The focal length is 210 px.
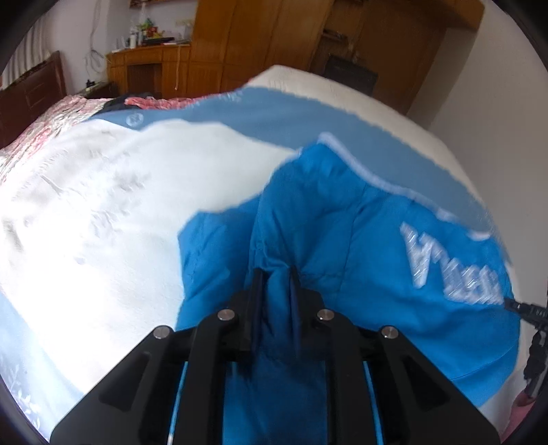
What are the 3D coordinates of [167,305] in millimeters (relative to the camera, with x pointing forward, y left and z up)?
(133, 79, -60)

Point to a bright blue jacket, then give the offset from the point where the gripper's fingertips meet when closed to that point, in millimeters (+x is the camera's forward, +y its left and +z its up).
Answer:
[343, 246], offset (26, -53, 17)

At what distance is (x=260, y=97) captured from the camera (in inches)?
15.52

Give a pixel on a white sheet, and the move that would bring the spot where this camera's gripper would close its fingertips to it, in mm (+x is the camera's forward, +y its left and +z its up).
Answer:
(103, 212), offset (29, 170, 46)

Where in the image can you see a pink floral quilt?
[51,116]

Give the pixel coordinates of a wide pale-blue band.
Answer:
[274, 113]

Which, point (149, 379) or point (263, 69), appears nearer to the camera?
point (149, 379)

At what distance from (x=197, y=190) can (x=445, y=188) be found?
550 millimetres

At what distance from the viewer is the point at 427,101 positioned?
157.6 centimetres

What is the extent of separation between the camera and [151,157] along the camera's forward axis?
0.213 meters

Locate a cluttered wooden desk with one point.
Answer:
(147, 62)

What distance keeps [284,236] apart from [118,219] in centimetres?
15.6

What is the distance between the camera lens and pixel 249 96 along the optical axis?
384 millimetres

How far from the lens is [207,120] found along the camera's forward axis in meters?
0.282

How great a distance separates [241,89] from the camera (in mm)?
406

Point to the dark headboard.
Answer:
[31,96]

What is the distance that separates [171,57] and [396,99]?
253.2 centimetres

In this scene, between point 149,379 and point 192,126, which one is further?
point 192,126

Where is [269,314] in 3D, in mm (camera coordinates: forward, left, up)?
(96, 2, -44)

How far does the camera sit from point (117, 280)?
0.430ft

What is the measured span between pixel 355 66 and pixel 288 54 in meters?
0.555

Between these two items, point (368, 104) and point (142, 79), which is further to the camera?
point (142, 79)

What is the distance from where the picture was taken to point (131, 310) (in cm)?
12.2
